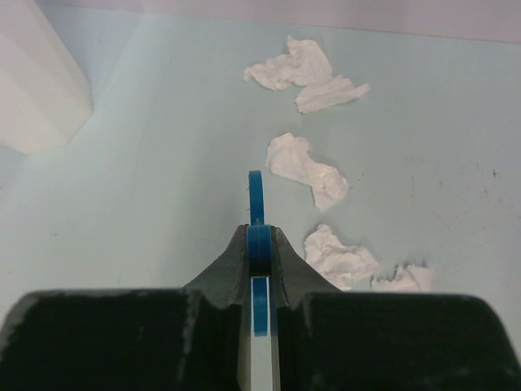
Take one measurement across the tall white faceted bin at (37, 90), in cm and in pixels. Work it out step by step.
Real size ≈ 17.7 cm
Opposite edges: (46, 19), (46, 149)
Apparent size = 149 − 19 = 130 px
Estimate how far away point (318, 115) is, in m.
0.47
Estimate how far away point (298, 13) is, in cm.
52.0
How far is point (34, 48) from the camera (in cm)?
37.1
